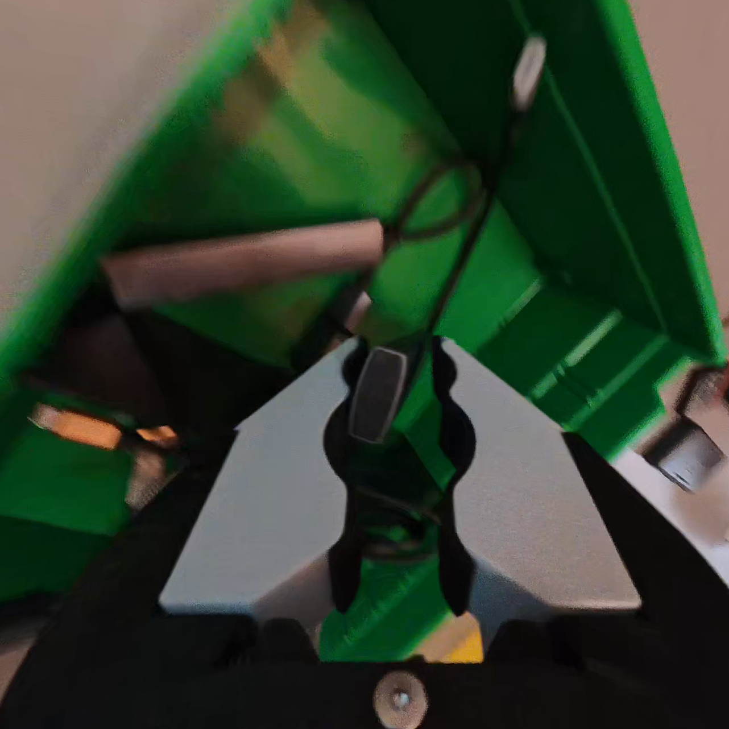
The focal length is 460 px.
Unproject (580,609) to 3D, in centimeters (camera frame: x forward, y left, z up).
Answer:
(5.9, -3.0, -3.4)

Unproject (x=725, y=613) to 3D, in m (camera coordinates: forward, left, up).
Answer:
(0.057, -0.049, -0.034)

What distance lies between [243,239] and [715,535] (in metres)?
0.87

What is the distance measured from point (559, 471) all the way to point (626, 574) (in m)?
0.02

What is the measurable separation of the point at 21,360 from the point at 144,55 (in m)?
0.11

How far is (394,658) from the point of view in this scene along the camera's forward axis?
0.762 ft

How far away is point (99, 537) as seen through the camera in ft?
0.80

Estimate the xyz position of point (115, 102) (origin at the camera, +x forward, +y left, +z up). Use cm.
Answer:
(16.2, 8.0, 8.5)

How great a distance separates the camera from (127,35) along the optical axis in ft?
0.51

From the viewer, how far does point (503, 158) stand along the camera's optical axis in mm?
174

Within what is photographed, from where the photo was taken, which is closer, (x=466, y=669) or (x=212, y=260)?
(x=466, y=669)

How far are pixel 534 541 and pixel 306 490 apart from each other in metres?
0.04

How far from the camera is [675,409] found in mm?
418

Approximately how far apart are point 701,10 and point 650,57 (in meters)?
0.03

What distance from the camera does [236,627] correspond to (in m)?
0.06

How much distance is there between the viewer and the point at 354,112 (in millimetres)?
182

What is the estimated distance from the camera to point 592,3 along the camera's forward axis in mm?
96

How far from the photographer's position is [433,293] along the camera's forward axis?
241mm

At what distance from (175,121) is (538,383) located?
0.676ft

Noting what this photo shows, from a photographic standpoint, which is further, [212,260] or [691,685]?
[212,260]
